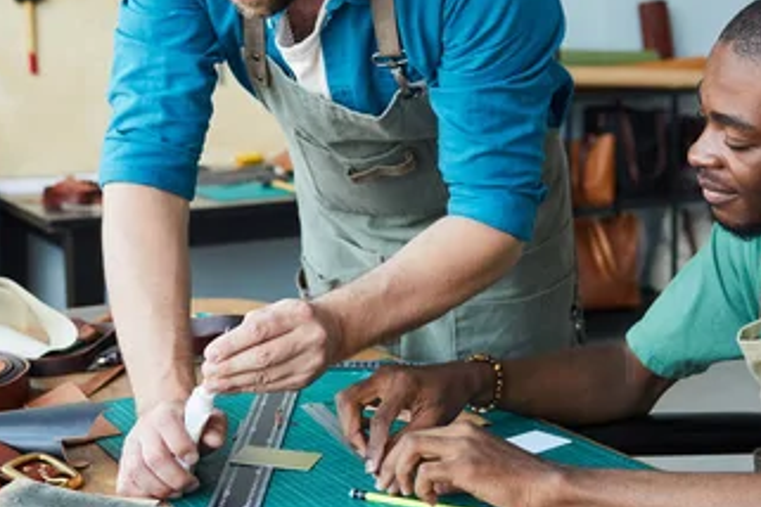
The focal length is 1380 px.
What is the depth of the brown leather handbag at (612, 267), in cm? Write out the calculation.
Edge pixels: (609, 213), (609, 310)
Real span: about 37.8 cm
Span in the image = 310 - 213 = 97 px
Depth = focal length * real span / span in the image = 1380 * 37.8 / 97 = 537.8 cm
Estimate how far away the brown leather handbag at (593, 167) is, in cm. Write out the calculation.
Edge pixels: (593, 134), (593, 210)
Real span: about 29.1 cm
Span in the image = 210 - 134 = 76 px
Depth = focal length * real span / span in the image = 1380 * 29.1 / 76 = 528.4 cm
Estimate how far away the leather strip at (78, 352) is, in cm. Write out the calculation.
Edge pixels: (43, 377), (105, 321)
Real span: about 12.6 cm
Span in the image = sqrt((105 - 43)^2 + (377 - 321)^2) = 84 px
Depth = focal length * real span / span in the image = 1380 * 12.6 / 84 = 207.0 cm
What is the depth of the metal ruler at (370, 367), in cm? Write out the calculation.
Edge pixels: (333, 367), (411, 364)
Real span: about 11.4 cm
Span in the image = sqrt((411 - 333)^2 + (367 - 364)^2) = 78 px
Depth = focal length * real span / span in the image = 1380 * 11.4 / 78 = 201.7 cm
